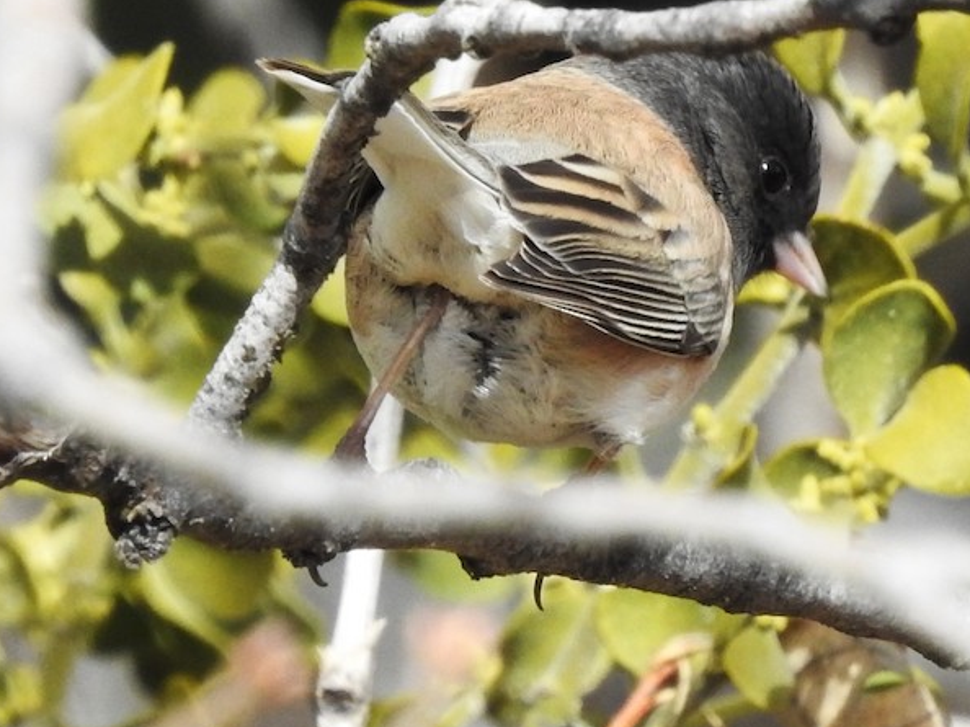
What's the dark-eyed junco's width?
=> 6.3 cm
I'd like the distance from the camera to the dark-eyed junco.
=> 52.6 cm
